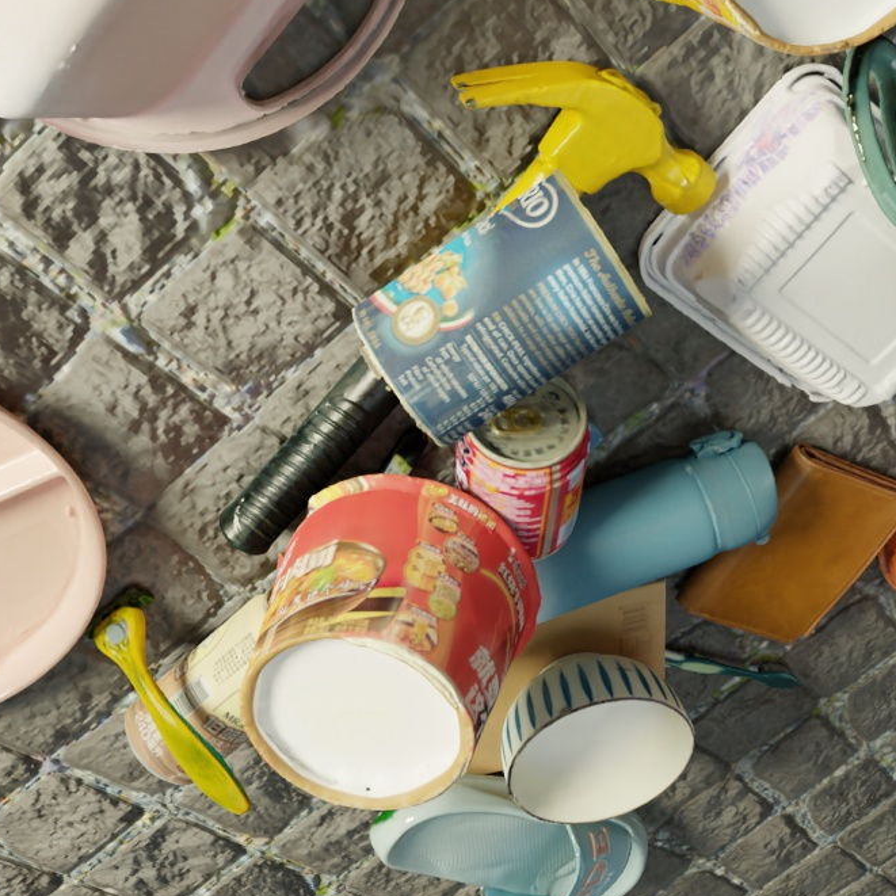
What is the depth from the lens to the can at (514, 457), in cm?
63.3
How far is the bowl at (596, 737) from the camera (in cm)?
76.0
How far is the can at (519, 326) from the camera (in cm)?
54.3
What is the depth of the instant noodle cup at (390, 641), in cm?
59.8
